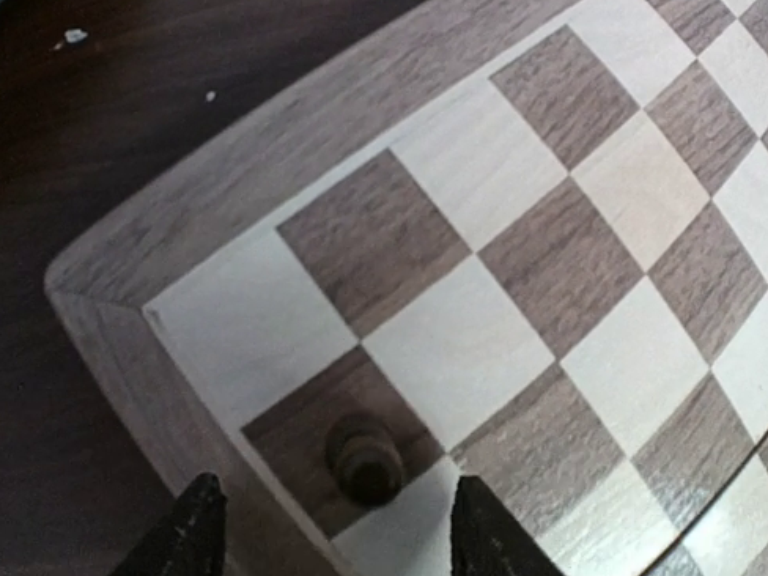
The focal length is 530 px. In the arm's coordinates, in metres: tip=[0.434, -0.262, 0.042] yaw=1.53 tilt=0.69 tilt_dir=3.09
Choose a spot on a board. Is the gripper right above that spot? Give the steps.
Board: at (516, 235)
Spot straight below the gripper: (339, 495)
Gap right in the image ≈ 0.039 m
Gap up in the image ≈ 0.055 m
Image right, in the arm's axes = (cos(yaw), sin(yaw)) = (cos(1.53), sin(1.53)) = (0.041, 0.999)
Image up, in the arm's axes = (-sin(yaw), cos(yaw)) = (-0.999, 0.041)
Move = gap right × image right + gap up × image up = 0.039 × (0.041, 0.999) + 0.055 × (-0.999, 0.041) = (-0.053, 0.041) m
Target = tip + move = (0.434, -0.262) + (-0.053, 0.041) = (0.381, -0.221) m
Length of the move = √((-0.053)² + 0.041²) = 0.067 m
Lined up (within 0.02 m)? 0.067 ≥ 0.02, so no
